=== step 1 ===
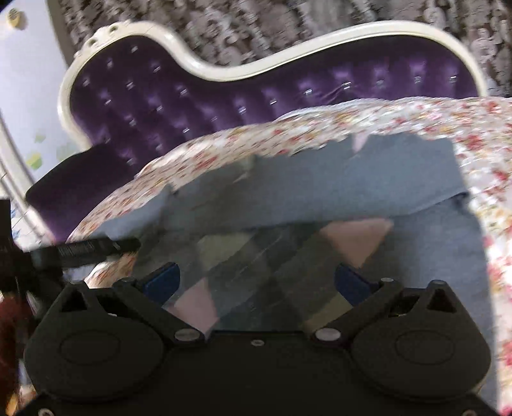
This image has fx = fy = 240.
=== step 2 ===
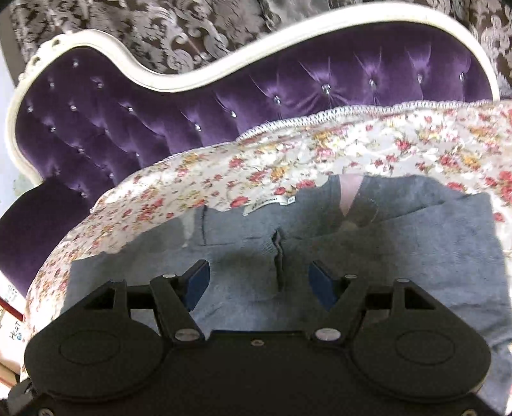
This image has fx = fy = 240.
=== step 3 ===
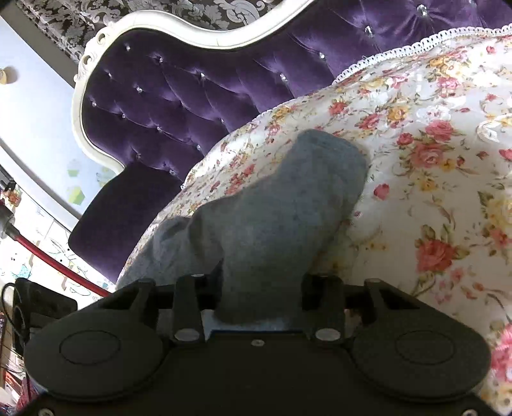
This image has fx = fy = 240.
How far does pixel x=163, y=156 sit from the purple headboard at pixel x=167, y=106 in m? 0.137
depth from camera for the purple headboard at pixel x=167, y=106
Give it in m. 0.516
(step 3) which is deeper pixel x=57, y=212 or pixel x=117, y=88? pixel x=57, y=212
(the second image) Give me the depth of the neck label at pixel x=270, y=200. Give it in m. 0.259
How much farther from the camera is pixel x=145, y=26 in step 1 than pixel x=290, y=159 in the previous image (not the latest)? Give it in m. 0.209
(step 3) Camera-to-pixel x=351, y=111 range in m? 0.228
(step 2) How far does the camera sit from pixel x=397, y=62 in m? 0.297
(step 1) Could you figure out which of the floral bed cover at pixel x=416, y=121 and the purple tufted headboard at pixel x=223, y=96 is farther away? purple tufted headboard
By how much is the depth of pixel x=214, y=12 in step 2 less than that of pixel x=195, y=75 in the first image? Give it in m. 0.228
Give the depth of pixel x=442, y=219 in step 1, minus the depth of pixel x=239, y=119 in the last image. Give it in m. -0.324
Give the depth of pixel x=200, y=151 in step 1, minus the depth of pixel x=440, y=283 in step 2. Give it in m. 0.428
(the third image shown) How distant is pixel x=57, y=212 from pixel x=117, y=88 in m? 0.476
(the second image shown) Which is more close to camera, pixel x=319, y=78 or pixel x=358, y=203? pixel x=358, y=203
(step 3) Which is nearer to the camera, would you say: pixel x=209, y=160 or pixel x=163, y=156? pixel x=209, y=160
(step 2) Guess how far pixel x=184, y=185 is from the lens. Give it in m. 0.377
